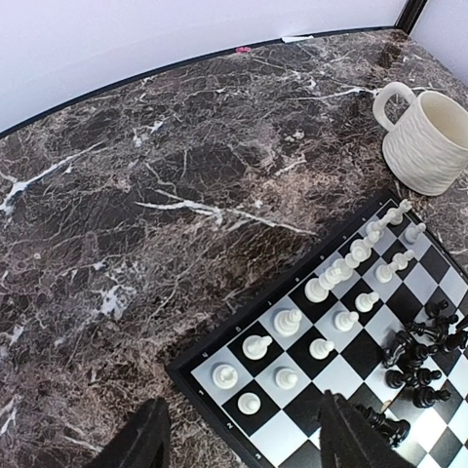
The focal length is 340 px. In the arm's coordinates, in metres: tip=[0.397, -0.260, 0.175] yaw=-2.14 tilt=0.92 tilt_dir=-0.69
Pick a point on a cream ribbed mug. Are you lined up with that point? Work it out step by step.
Cream ribbed mug: pixel (433, 141)
Spot straight below the gripper: (213, 405)
Gap right in the picture ≈ 0.212 m
Gap up in the picture ≈ 0.225 m
Picture right, in the arm's axes = (cos(yaw), sin(yaw)) = (cos(-2.14), sin(-2.14)) = (-0.539, -0.842)
Picture up, in the arm's axes = (-sin(yaw), cos(yaw)) = (0.842, -0.539)
Move = gap right × picture right + gap up × picture up = 0.212 × (-0.539, -0.842) + 0.225 × (0.842, -0.539) = (0.075, -0.300) m
Goal = tip + move = (0.397, -0.260) + (0.075, -0.300) = (0.472, -0.560) m
Distance to move = √(0.075² + (-0.300)²) = 0.309 m
Lined up (within 0.02 m)? 0.309 ≥ 0.02, so no
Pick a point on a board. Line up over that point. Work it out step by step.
Board: pixel (456, 433)
Spot straight below the gripper: (213, 405)
Gap right in the picture ≈ 0.216 m
Gap up in the picture ≈ -0.052 m
Picture right, in the arm's axes = (cos(yaw), sin(yaw)) = (cos(-2.14), sin(-2.14)) = (-0.539, -0.842)
Picture up, in the arm's axes = (-sin(yaw), cos(yaw)) = (0.842, -0.539)
Move = gap right × picture right + gap up × picture up = 0.216 × (-0.539, -0.842) + (-0.052) × (0.842, -0.539) = (-0.160, -0.154) m
Goal = tip + move = (0.397, -0.260) + (-0.160, -0.154) = (0.237, -0.414) m
Distance to move = √((-0.160)² + (-0.154)²) = 0.222 m
Already lined up (within 0.02 m)? 0.222 ≥ 0.02, so no
